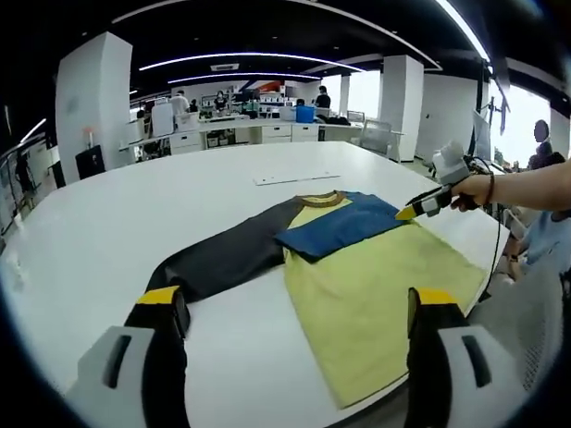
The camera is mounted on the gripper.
1. What's the distance from my viewpoint to the dark sleeve at (220, 259), in meters?
0.30
2. What's the distance from my viewpoint to the shirt at (360, 268), in meters?
0.29
3. What's the distance from my viewpoint to point (442, 234), in meters?
0.36
4. What's the distance from my viewpoint to the blue sleeve at (341, 226), in meters?
0.38
5. What's the distance from my viewpoint to point (189, 79), in meters?
4.98
